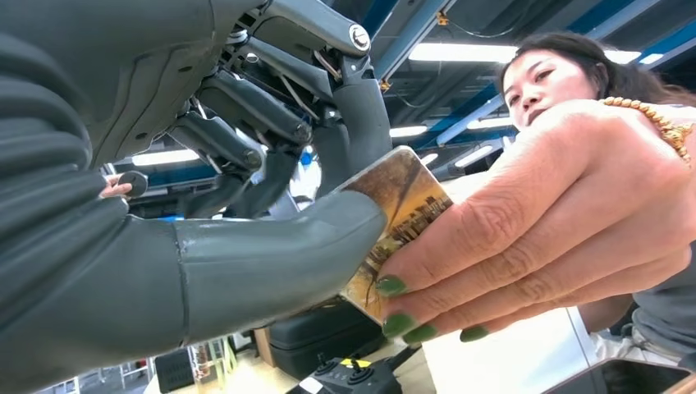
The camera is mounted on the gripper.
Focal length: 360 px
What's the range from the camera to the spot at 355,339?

74.5 cm

